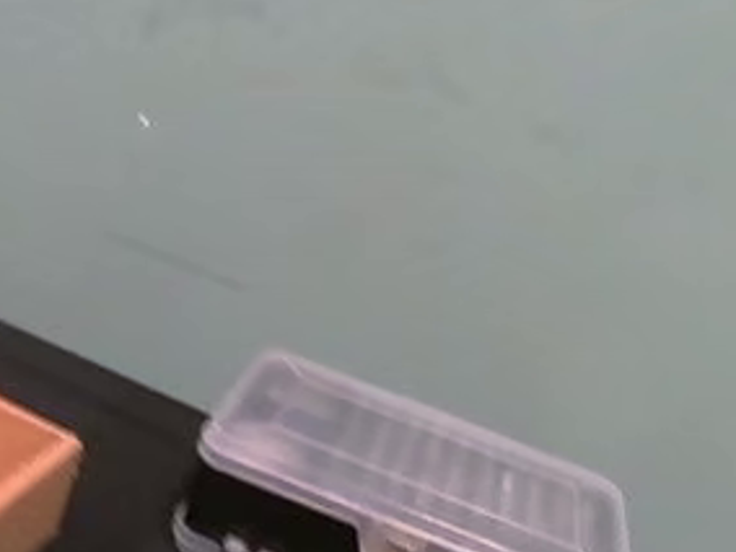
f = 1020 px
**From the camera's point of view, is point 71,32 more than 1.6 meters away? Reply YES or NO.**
NO

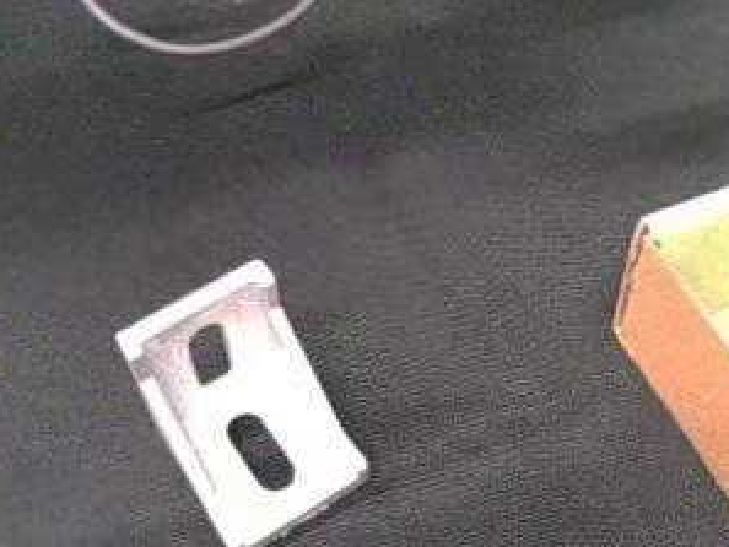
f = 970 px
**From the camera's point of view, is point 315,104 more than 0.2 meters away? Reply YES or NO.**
YES

